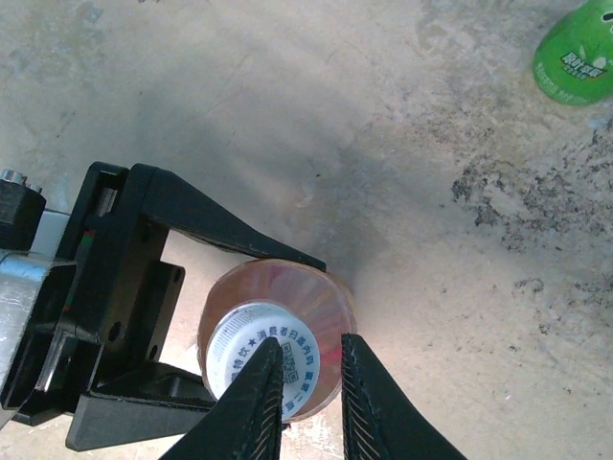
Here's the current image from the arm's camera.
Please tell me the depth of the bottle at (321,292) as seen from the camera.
~145 mm
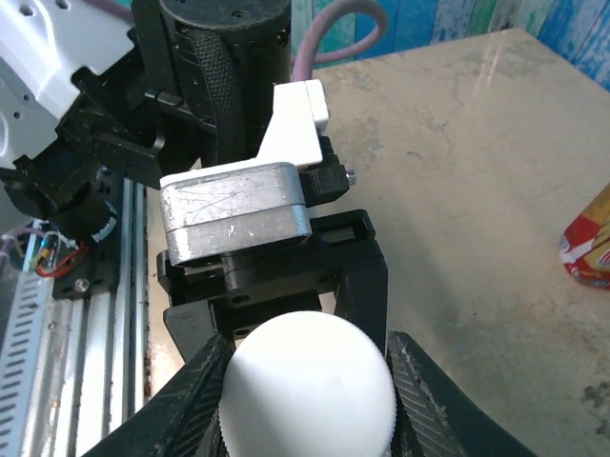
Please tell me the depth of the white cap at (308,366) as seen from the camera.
~85 mm
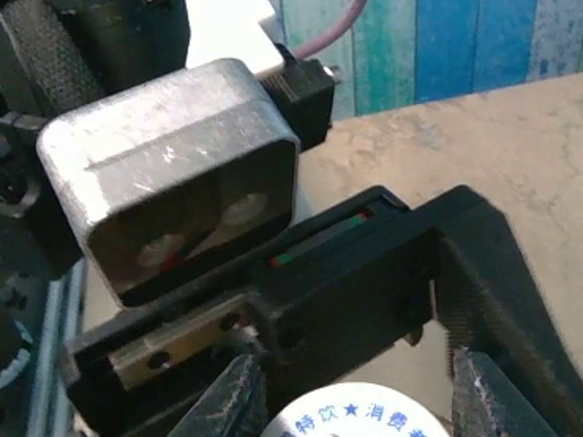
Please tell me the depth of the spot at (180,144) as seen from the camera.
~107 mm
